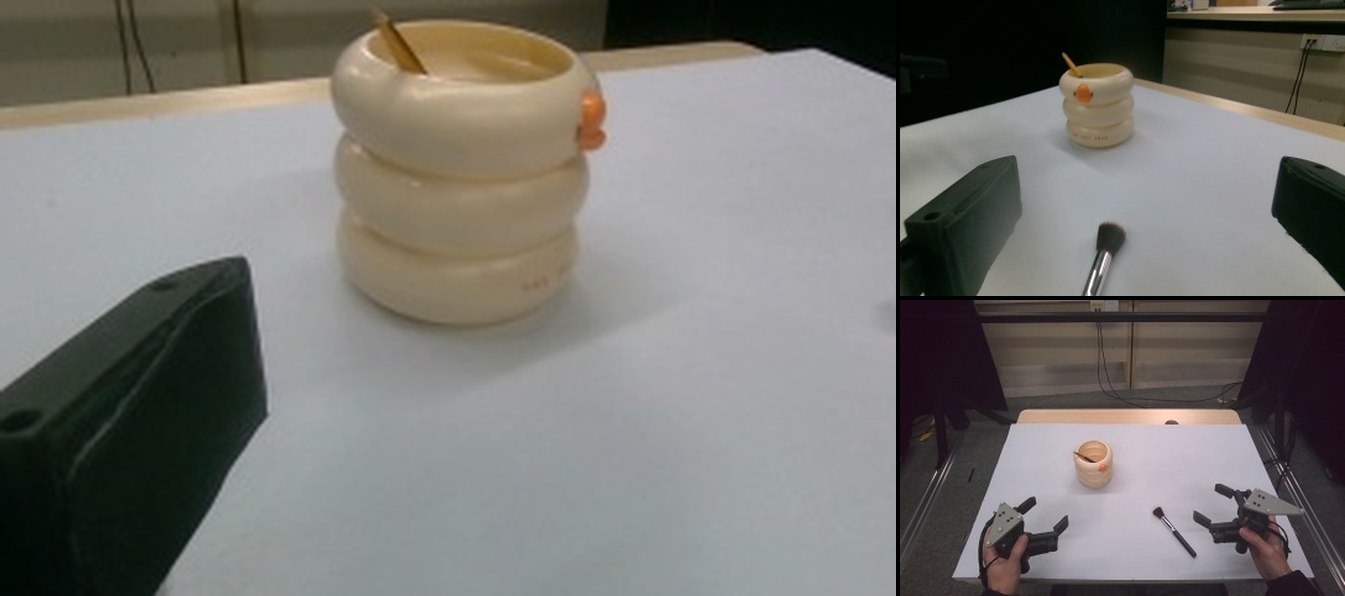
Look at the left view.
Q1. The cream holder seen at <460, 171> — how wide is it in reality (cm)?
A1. Approximately 9.3 centimeters

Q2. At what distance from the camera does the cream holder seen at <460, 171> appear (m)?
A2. Approximately 0.242 meters

